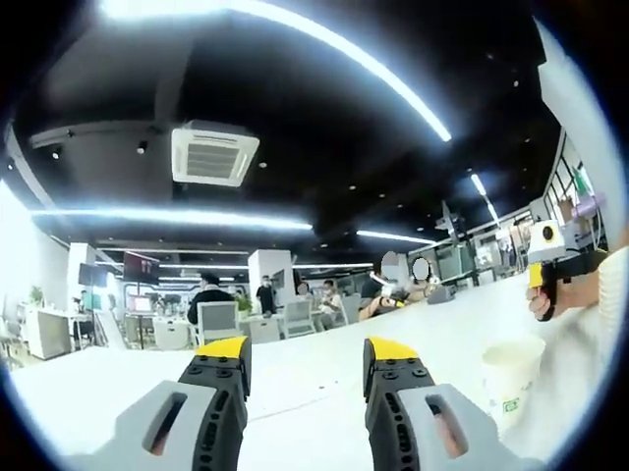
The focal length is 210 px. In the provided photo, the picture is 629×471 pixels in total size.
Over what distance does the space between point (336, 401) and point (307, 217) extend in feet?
13.625

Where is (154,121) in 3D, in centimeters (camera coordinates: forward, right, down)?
(156.6, -182.5, -143.2)

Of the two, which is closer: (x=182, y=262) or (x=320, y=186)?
(x=320, y=186)

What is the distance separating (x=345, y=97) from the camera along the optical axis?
5.856 feet

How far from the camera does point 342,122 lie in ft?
6.969

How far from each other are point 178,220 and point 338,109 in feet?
11.697

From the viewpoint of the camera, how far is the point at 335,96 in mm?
1771

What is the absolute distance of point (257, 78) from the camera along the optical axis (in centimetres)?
148.0

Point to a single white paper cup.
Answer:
[511, 381]

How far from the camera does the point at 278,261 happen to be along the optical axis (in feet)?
18.898

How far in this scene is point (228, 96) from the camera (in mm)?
1607

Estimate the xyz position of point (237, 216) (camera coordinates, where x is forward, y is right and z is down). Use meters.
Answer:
(3.852, -1.456, -0.548)

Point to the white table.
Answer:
(108,378)

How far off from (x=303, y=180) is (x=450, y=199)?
3414 millimetres

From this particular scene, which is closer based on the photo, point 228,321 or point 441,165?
point 228,321

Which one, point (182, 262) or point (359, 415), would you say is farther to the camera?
point (182, 262)

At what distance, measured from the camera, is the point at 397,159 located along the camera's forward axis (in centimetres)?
278.0

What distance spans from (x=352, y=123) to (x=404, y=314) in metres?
2.134

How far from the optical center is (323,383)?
0.345 meters
